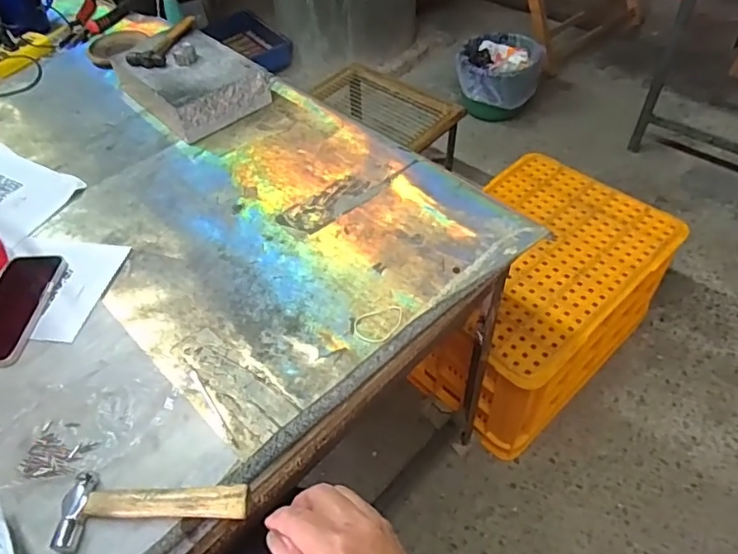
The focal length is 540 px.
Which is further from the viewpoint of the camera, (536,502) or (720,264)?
(720,264)

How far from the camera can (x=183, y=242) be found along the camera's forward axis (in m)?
0.64

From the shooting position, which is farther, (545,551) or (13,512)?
(545,551)

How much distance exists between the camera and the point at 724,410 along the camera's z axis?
3.446 ft

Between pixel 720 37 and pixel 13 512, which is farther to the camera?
pixel 720 37

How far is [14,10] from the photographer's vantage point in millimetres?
921

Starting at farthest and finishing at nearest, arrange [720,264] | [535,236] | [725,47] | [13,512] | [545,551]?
[725,47]
[720,264]
[545,551]
[535,236]
[13,512]

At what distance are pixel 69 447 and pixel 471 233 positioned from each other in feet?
1.51

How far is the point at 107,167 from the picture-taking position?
0.72 m

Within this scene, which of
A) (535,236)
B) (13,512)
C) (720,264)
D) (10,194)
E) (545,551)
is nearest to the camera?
(13,512)

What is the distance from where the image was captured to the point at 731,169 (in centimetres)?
144.1

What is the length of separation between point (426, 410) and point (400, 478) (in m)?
0.16

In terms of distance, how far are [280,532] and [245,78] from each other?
618 mm

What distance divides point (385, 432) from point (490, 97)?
94.3cm

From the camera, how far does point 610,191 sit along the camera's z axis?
3.467ft

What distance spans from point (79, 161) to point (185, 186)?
0.18 meters

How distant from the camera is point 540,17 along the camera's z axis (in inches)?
62.55

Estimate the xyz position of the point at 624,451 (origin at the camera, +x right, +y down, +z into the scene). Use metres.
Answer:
(0.449, 0.308, 1.012)

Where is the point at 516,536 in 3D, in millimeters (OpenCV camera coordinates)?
(239, 425, 931)

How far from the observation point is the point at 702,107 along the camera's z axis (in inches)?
62.35

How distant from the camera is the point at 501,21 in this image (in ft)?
6.22

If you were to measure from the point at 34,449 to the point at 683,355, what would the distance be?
3.675 feet

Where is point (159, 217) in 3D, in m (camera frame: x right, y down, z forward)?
(-0.264, -0.074, 0.664)
